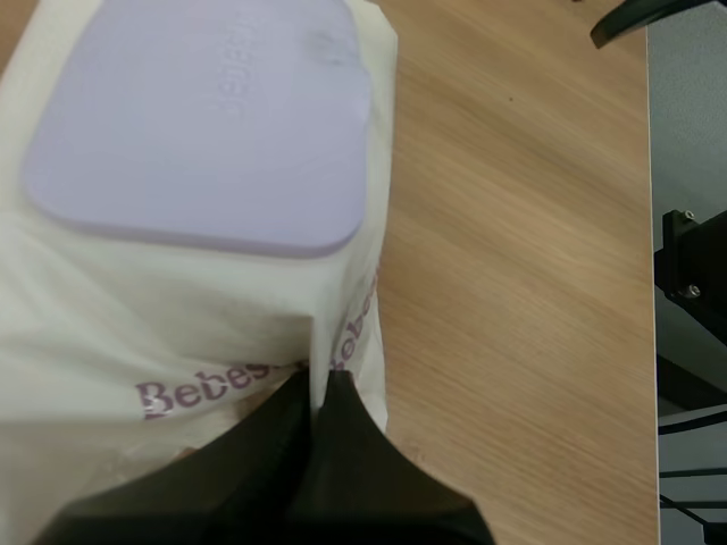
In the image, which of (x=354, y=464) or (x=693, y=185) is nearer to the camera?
(x=354, y=464)

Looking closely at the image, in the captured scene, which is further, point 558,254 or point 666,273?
point 666,273

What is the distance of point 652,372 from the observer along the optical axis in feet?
0.777

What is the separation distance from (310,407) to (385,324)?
0.090 m

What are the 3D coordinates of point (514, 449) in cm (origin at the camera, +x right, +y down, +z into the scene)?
(6.0, 7.5, 18.6)

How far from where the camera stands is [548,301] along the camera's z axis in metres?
0.232

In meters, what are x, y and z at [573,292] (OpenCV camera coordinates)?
(0.111, 0.011, 0.242)

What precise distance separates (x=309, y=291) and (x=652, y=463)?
20.1 centimetres

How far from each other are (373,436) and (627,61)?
45.9cm

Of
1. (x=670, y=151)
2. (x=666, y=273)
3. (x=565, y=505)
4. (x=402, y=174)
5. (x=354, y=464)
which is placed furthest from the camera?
(x=670, y=151)

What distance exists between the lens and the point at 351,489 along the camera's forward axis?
0.061m

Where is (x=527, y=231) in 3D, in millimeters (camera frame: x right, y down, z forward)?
(88, -23, 250)

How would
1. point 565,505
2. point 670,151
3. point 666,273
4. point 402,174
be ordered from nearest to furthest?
point 565,505 < point 402,174 < point 666,273 < point 670,151

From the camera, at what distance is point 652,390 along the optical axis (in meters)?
0.231

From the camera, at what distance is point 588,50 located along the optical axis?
1.270 feet

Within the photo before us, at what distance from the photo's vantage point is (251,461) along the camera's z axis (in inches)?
2.84

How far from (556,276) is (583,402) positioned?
0.223 ft

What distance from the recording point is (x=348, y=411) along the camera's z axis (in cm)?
9.6

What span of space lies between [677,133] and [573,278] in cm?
65.7

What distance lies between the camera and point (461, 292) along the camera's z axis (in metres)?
0.213

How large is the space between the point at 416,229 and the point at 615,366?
4.98 inches

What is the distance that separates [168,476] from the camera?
64 mm

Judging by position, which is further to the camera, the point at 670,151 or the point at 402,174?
the point at 670,151
